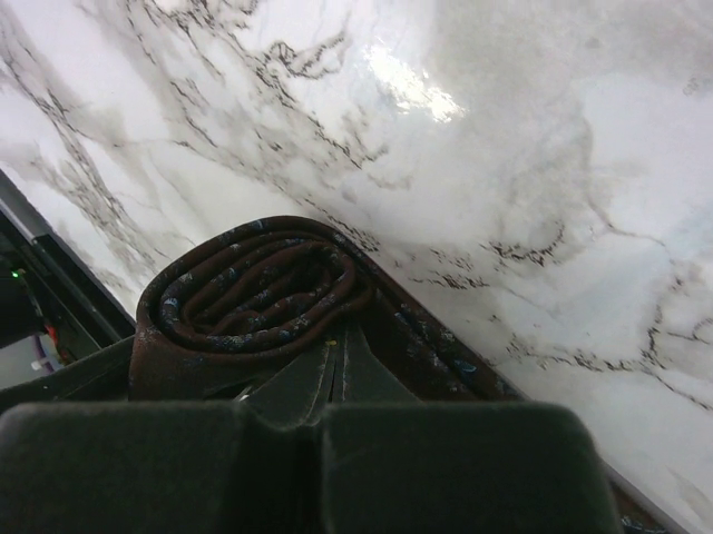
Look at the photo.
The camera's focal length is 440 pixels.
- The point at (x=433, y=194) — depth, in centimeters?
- 12.1 cm
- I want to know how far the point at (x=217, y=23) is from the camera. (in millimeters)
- 140 mm
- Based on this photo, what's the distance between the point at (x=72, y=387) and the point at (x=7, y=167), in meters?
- 0.277 m
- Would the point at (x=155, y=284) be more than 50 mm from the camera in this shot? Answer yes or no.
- Yes
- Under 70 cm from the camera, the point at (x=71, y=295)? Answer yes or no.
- Yes
